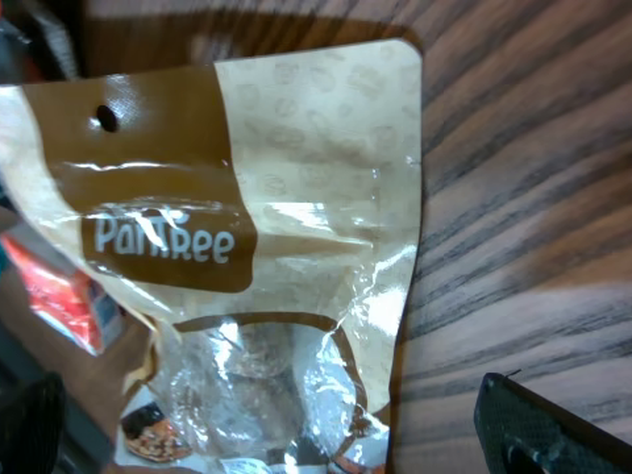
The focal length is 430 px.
Q: How far is the point at <515, 294> away from the point at <611, 366>?
1) 0.013 meters
2) 0.026 meters
A: 2
Q: hey which is further back, the point at <171, 111> or the point at <630, 62>
1) the point at <171, 111>
2) the point at <630, 62>
A: 1
Q: How far from the camera would you say the point at <63, 45> is?
1) 0.022 meters
2) 0.072 meters
3) 0.040 meters
4) 0.130 meters
A: 4
Q: How far away does the point at <45, 32> sit from the point where this was shot?
1) 0.199 meters
2) 0.047 meters
3) 0.076 meters
4) 0.123 meters
A: 4
Q: For this image, determine the depth of the point at <515, 294>.
1) 0.107 meters
2) 0.060 meters
3) 0.019 meters
4) 0.034 meters
A: 1
Q: The point at <171, 111> from the point at <45, 32>, distance?
1) 0.060 meters
2) 0.210 meters
3) 0.091 meters
4) 0.138 meters
A: 1
